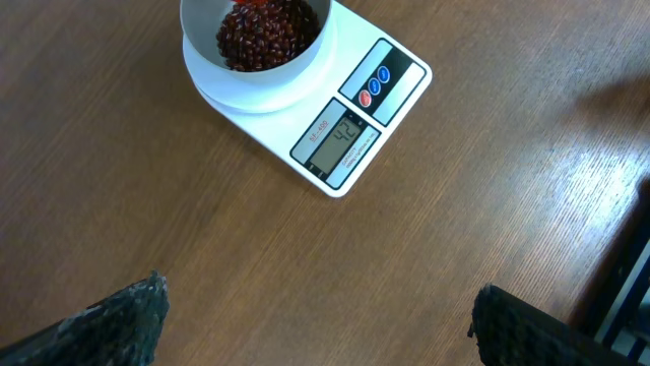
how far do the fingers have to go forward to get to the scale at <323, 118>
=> 22.6 cm from the fingertips.
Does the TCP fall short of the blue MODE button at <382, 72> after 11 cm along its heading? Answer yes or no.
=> yes
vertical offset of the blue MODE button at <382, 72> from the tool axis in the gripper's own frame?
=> The gripper should go 3.0 cm up.
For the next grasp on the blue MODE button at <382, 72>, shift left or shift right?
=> I'm going with right.
